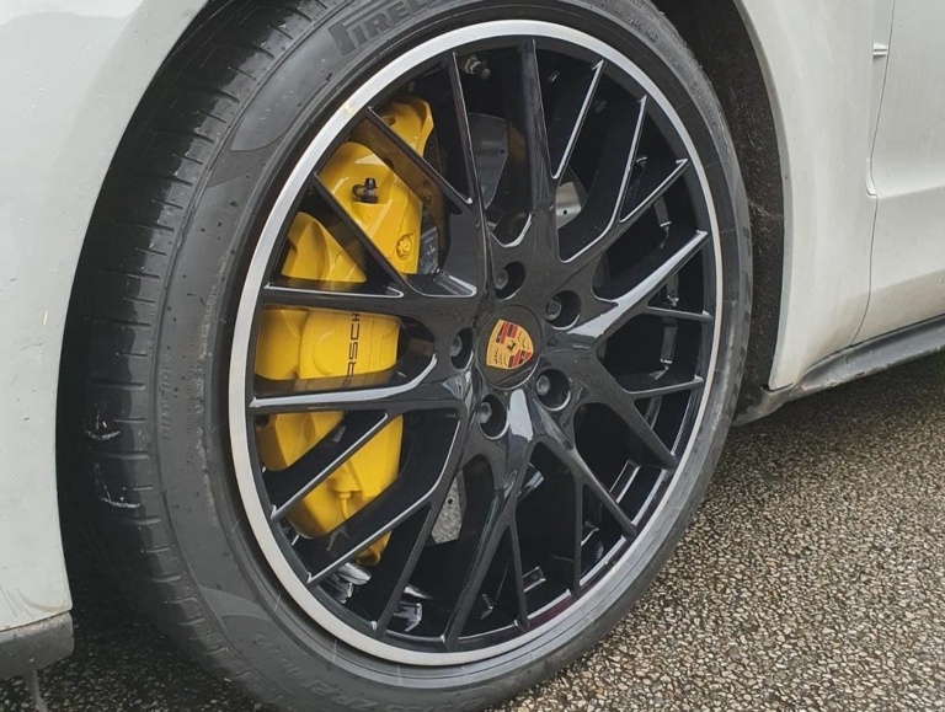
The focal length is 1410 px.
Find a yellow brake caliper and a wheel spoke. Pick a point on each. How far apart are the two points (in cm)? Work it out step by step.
Yellow brake caliper: at (345, 330), depth ~ 119.8 cm
Wheel spoke: at (495, 515), depth ~ 130.2 cm
Offset across the image ~ 21.3 cm
Depth offset = 130.2 - 119.8 = 10.4 cm
Total distance = sqrt(offset across the image**2 + depth offset**2) = sqrt(21.3**2 + 10.4**2) = 23.7 cm
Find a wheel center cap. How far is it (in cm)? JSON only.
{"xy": [510, 347], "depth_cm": 127.9}
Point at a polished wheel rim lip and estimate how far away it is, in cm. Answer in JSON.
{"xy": [262, 271], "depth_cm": 109.0}
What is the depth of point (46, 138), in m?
0.975
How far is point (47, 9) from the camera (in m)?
0.967
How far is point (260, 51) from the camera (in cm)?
107.3
